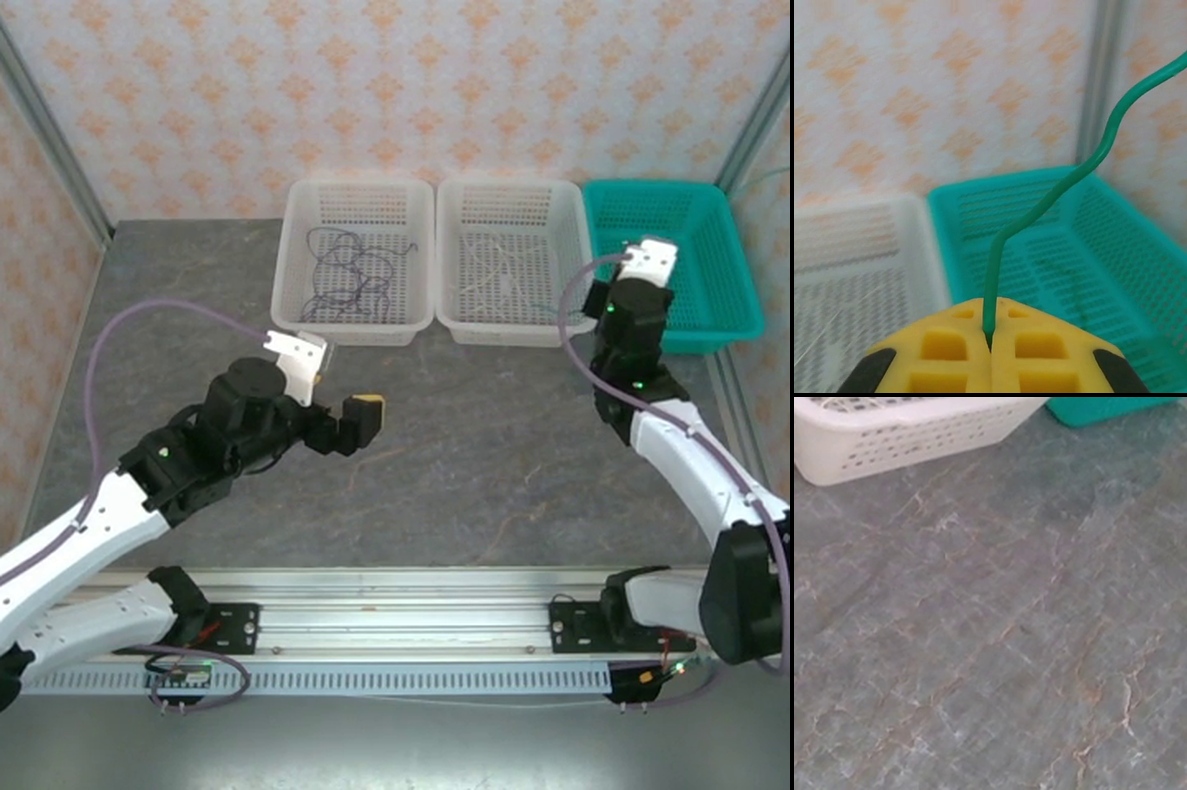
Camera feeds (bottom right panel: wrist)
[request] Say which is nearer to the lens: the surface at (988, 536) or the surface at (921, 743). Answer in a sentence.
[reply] Between the surface at (921, 743) and the surface at (988, 536), the nearer to the camera turns out to be the surface at (921, 743).
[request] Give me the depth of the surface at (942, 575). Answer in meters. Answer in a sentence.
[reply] The surface at (942, 575) appears at a camera distance of 0.442 m.
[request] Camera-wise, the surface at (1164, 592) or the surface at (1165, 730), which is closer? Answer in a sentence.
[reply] Between the surface at (1164, 592) and the surface at (1165, 730), the lens is nearest to the surface at (1165, 730).
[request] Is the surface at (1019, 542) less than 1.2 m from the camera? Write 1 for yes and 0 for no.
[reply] 1
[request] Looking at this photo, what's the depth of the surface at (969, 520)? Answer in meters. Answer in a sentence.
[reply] Along the camera's viewing axis, the surface at (969, 520) is 0.481 m out.
